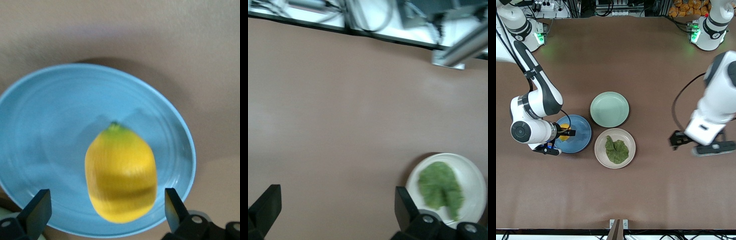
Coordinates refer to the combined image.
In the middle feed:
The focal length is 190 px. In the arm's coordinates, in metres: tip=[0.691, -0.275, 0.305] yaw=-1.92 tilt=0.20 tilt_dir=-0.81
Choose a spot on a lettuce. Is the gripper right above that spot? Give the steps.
Lettuce: at (439, 187)
Going straight down, the gripper lands at: (335, 159)
Offset right in the picture ~ 0.247 m
Offset up in the picture ~ -0.073 m
Picture right, in the arm's axes = (cos(yaw), sin(yaw)) = (cos(-1.92), sin(-1.92)) = (-0.342, -0.940)
Picture up, in the arm's axes = (-sin(yaw), cos(yaw)) = (0.940, -0.342)
Move = offset right * picture right + offset up * picture up = 0.247 * (-0.342, -0.940) + (-0.073) * (0.940, -0.342) = (-0.153, -0.207) m
Target = tip + move = (0.691, -0.275) + (-0.153, -0.207) = (0.538, -0.482) m
Distance to move = sqrt((-0.153)**2 + (-0.207)**2) = 0.257 m
Lined up (within 0.02 m)? 0.257 >= 0.02, so no
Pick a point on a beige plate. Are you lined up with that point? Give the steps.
Beige plate: at (471, 172)
Going straight down, the gripper lands at: (335, 159)
Offset right in the picture ~ 0.331 m
Offset up in the picture ~ -0.040 m
Picture right, in the arm's axes = (cos(yaw), sin(yaw)) = (cos(-1.92), sin(-1.92)) = (-0.342, -0.940)
Picture up, in the arm's axes = (-sin(yaw), cos(yaw)) = (0.940, -0.342)
Move = offset right * picture right + offset up * picture up = 0.331 * (-0.342, -0.940) + (-0.040) * (0.940, -0.342) = (-0.151, -0.297) m
Target = tip + move = (0.691, -0.275) + (-0.151, -0.297) = (0.540, -0.572) m
Distance to move = sqrt((-0.151)**2 + (-0.297)**2) = 0.333 m
Lined up (within 0.02 m)? 0.333 >= 0.02, so no
